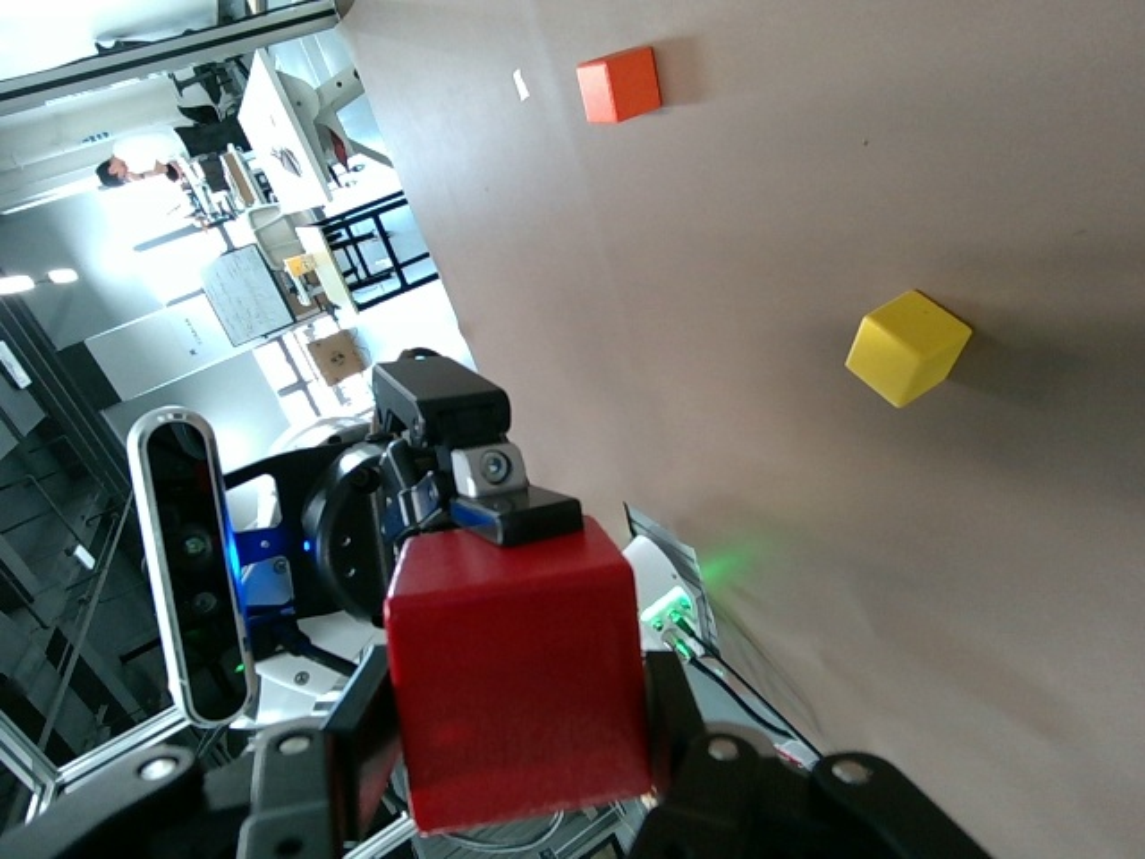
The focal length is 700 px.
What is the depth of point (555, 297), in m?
1.029
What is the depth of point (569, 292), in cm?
97.3
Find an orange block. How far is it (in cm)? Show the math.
Location: (616, 83)
Edges: (583, 96), (657, 78)
Size in the image = √((657 - 583)² + (96 - 78)²) = 76 px
Real size ≈ 6.8 cm
Distance = focal length × real size / size in the image = 700 × 6.8 / 76 = 62.6 cm
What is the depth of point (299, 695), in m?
0.272
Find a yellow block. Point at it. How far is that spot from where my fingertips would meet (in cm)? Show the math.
Where the fingertips would meet: pixel (531, 684), depth ≈ 16.4 cm
Yellow block: pixel (911, 348), depth ≈ 43.8 cm
Ahead = object depth - fingertip depth = 43.8 - 16.4 = 27.4 cm
Right of the fingertips ≈ 22.3 cm
Down from the fingertips ≈ -11.3 cm
Straight-line distance = √(ahead² + right² + down²) = √(27.4² + 22.3² + (-11.3)²) = 37.1 cm
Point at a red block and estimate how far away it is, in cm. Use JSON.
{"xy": [517, 677], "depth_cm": 13.2}
